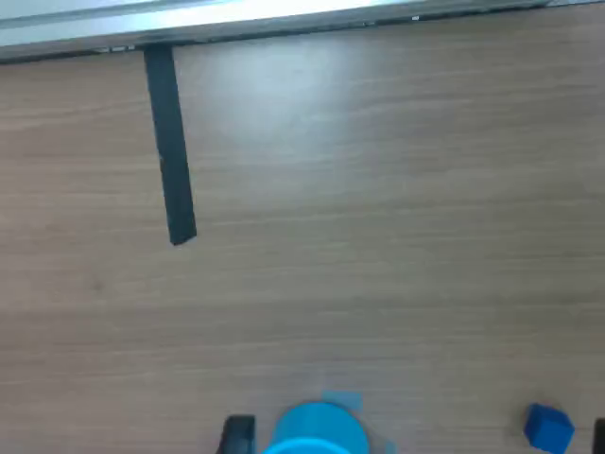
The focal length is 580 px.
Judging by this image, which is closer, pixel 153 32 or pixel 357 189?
pixel 153 32

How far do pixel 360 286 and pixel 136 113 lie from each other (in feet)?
0.747

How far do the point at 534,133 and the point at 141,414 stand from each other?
403 mm

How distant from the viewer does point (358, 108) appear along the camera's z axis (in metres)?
0.444

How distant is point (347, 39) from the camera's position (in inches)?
17.12

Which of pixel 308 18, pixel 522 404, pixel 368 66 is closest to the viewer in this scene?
pixel 308 18

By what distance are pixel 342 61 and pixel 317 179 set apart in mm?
91

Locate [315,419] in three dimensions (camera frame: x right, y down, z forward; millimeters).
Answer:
(11, 151, 459)

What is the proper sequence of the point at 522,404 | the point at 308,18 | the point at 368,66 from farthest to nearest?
the point at 522,404
the point at 368,66
the point at 308,18

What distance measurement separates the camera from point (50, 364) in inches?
20.46

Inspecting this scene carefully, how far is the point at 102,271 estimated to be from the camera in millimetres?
496

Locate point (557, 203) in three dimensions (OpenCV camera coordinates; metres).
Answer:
(0.193, -0.019, 0.440)

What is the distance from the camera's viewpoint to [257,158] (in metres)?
0.461

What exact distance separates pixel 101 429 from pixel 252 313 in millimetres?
182

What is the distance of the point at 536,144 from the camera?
43.3 cm

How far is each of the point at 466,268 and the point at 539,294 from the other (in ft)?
0.193

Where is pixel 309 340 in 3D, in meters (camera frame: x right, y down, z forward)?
(0.007, 0.094, 0.485)

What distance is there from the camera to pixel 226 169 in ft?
1.528

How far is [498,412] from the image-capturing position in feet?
1.566

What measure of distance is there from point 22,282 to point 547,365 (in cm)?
44.5

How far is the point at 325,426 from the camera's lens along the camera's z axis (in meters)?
0.449

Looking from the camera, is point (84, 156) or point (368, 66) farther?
point (84, 156)
